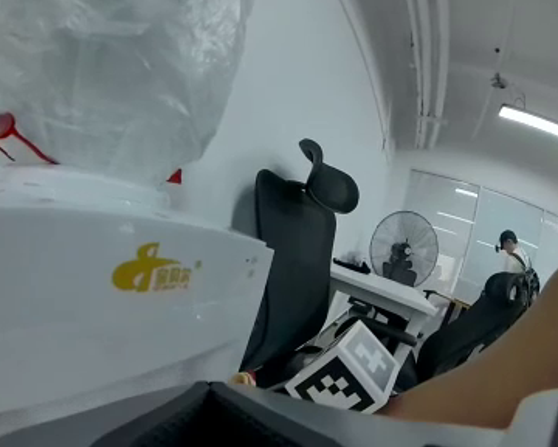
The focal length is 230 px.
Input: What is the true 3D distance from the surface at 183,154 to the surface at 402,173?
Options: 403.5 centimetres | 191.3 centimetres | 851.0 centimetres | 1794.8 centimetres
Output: 403.5 centimetres
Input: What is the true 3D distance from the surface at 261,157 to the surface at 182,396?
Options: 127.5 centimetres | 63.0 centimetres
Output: 63.0 centimetres
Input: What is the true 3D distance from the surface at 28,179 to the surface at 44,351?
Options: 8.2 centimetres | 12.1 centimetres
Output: 12.1 centimetres
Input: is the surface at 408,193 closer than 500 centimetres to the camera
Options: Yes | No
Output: Yes
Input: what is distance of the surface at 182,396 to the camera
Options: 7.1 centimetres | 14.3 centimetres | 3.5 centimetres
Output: 7.1 centimetres
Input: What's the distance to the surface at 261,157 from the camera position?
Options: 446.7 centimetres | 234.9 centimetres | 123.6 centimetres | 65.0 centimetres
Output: 65.0 centimetres
